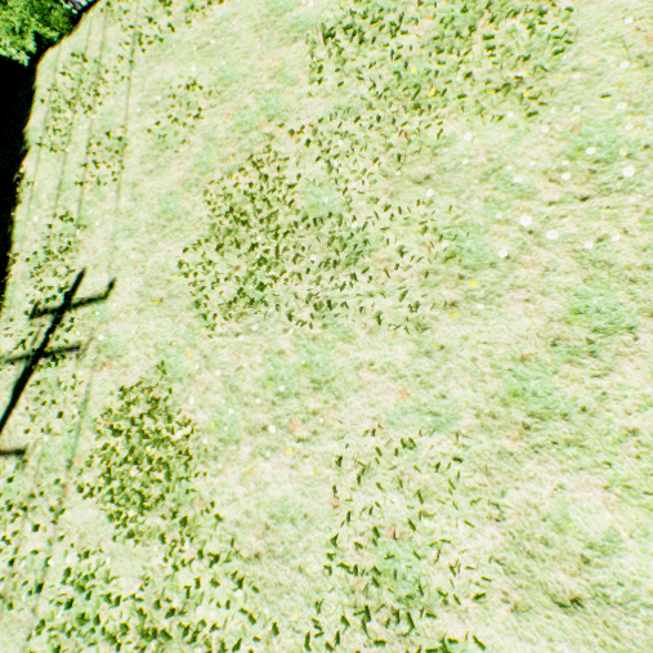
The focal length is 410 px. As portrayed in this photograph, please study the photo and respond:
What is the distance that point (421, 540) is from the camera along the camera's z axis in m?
3.62

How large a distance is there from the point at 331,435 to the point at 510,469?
5.58 ft

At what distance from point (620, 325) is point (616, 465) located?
1.11 metres

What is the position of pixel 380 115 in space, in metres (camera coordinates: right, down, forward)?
(0.68, -2.64, 5.00)

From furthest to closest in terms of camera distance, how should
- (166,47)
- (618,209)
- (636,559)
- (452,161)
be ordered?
(166,47), (452,161), (618,209), (636,559)

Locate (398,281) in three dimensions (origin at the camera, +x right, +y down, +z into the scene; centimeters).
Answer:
(77, -48, 428)

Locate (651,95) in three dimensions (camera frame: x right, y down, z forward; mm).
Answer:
(3010, -2138, 3589)

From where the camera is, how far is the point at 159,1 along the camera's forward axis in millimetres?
8363

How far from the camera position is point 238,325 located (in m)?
5.21

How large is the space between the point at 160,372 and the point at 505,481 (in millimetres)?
4363

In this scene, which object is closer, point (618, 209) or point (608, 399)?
point (608, 399)

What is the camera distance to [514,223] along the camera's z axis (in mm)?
3900

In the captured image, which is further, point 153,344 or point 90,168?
point 90,168

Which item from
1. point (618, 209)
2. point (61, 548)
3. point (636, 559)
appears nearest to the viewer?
point (636, 559)

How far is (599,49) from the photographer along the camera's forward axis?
391 cm

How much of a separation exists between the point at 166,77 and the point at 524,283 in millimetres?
7407

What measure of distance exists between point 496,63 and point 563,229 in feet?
7.14

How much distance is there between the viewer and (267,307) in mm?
5073

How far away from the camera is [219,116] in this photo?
6.51 m

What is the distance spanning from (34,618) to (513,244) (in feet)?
23.9

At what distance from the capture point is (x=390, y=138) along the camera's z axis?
4.84 metres

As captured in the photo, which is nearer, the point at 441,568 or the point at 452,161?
the point at 441,568

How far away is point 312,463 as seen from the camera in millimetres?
4283
